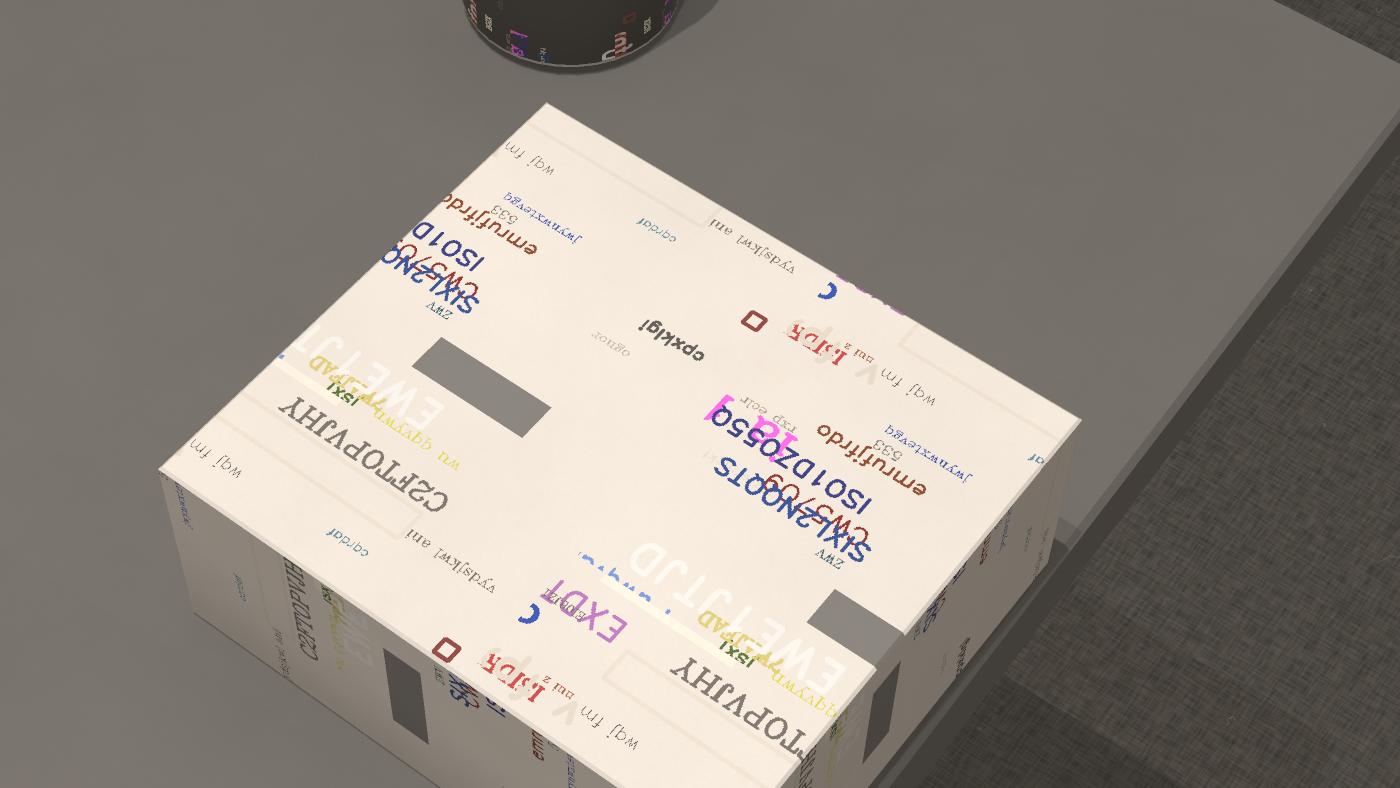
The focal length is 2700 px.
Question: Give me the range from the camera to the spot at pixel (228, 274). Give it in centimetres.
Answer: 75 centimeters

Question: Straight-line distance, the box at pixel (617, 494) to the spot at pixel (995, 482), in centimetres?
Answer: 9 centimeters

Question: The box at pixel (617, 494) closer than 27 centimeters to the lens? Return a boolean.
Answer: false

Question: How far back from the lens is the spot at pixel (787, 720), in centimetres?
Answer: 60 centimeters

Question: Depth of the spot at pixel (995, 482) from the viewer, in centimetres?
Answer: 64 centimeters

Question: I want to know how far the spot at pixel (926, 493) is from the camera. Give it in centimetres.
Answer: 64 centimeters

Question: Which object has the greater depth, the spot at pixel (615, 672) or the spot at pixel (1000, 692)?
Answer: the spot at pixel (1000, 692)

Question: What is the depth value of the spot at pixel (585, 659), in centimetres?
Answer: 61 centimeters

